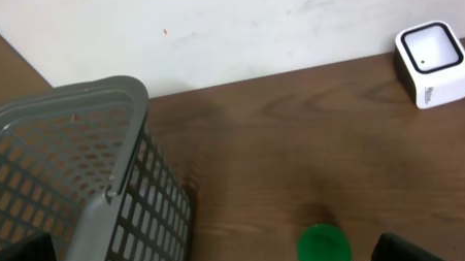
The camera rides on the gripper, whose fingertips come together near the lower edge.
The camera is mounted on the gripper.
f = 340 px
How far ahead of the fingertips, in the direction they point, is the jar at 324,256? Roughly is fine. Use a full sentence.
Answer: To be level with the jar at 324,256, the gripper must still advance 9 in.
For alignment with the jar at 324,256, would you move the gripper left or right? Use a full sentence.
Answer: Measured against the claw, the jar at 324,256 lies right.
